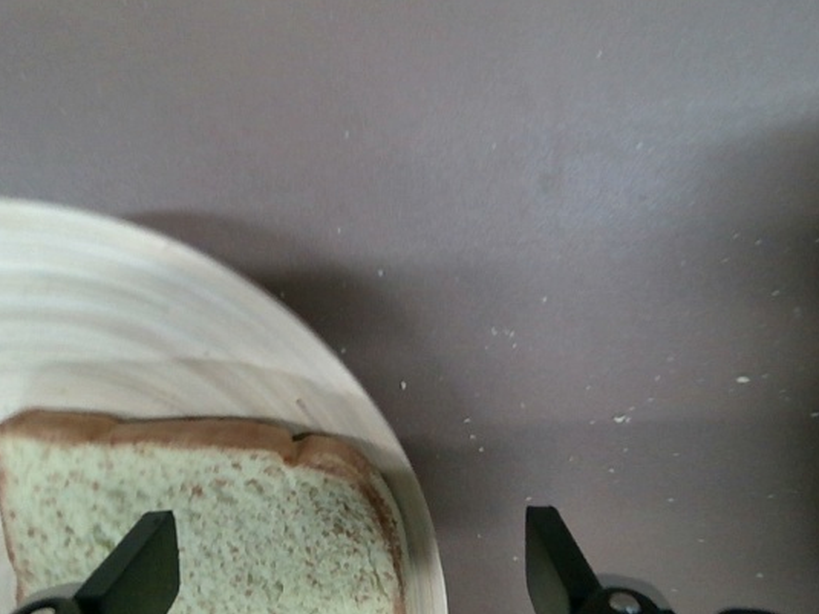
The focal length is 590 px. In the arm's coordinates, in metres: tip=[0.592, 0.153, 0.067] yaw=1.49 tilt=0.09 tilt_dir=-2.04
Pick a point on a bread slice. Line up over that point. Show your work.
Bread slice: pixel (290, 535)
Where the gripper would land: (362, 486)
Offset right in the picture ≈ -0.024 m
Offset up in the picture ≈ -0.017 m
Picture right, in the arm's axes = (cos(yaw), sin(yaw)) = (cos(1.49), sin(1.49)) = (0.081, 0.997)
Picture up, in the arm's axes = (-sin(yaw), cos(yaw)) = (-0.997, 0.081)
Move = offset right × picture right + offset up × picture up = -0.024 × (0.081, 0.997) + (-0.017) × (-0.997, 0.081) = (0.015, -0.025) m
New position = tip + move = (0.592, 0.153) + (0.015, -0.025) = (0.607, 0.128) m
Distance to move = √(0.015² + (-0.025)²) = 0.029 m
Lined up to begin with (within 0.02 m)? 0.029 ≥ 0.02, so no
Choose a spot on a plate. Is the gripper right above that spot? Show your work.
Plate: pixel (35, 305)
Where the gripper would land: (362, 486)
Offset right in the picture ≈ -0.117 m
Offset up in the picture ≈ 0.057 m
Picture right, in the arm's axes = (cos(yaw), sin(yaw)) = (cos(1.49), sin(1.49)) = (0.081, 0.997)
Picture up, in the arm's axes = (-sin(yaw), cos(yaw)) = (-0.997, 0.081)
Move = offset right × picture right + offset up × picture up = -0.117 × (0.081, 0.997) + 0.057 × (-0.997, 0.081) = (-0.066, -0.112) m
New position = tip + move = (0.592, 0.153) + (-0.066, -0.112) = (0.526, 0.041) m
Distance to move = √((-0.066)² + (-0.112)²) = 0.130 m
Lined up (within 0.02 m)? 0.130 ≥ 0.02, so no
